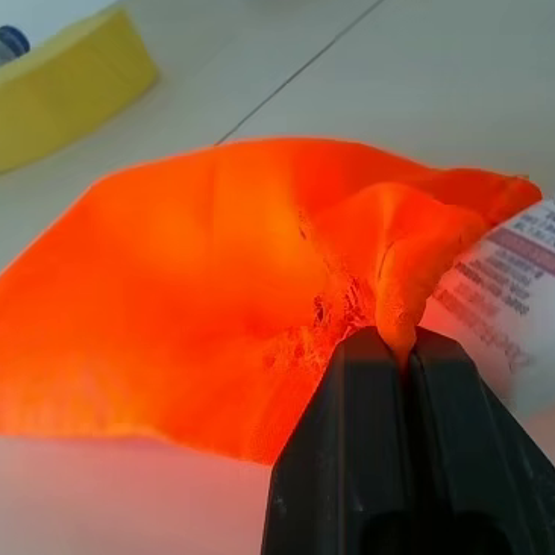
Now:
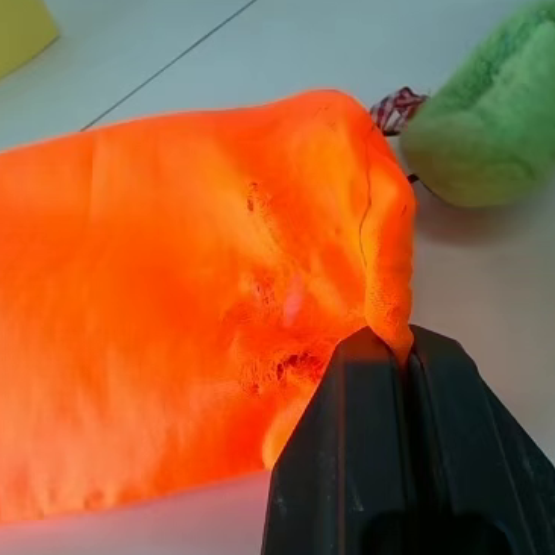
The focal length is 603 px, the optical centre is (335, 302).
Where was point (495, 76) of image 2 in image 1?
moved
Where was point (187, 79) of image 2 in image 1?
[282, 117]
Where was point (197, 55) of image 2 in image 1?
[290, 93]
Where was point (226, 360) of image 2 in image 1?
hidden
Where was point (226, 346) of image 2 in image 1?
hidden
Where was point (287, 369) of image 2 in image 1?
hidden
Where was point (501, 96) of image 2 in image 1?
moved
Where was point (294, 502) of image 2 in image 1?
on the gripper
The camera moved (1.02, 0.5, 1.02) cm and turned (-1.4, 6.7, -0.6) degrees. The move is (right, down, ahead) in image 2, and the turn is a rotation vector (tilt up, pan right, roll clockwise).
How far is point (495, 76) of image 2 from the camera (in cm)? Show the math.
In image 1: it moved, so can't triangulate
Depth by eye ≈ 14.3 cm
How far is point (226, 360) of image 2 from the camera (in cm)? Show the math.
In image 1: hidden, so can't triangulate
Depth by eye ≈ 12.3 cm
